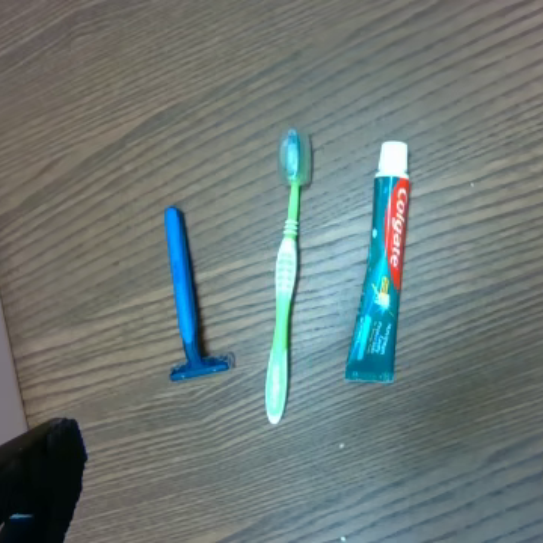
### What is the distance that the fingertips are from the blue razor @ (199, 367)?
23.7cm

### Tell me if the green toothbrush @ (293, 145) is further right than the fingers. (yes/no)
no

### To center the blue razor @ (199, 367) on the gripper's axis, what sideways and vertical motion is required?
7.2cm left, then 11.9cm down

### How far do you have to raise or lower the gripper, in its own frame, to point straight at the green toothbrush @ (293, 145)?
1.4cm up

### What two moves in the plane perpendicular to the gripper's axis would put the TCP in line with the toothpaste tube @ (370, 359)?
3.6cm right, then 10.1cm down

